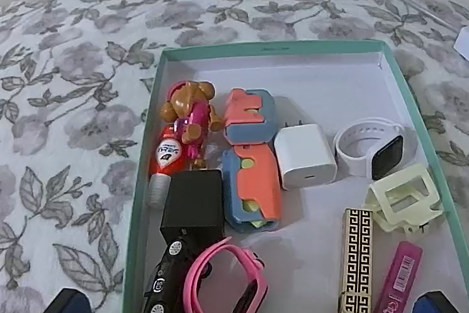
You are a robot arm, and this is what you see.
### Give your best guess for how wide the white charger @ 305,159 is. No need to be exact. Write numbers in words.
Forty-two millimetres

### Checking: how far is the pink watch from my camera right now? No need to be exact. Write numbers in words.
Two hundred thirty-five millimetres

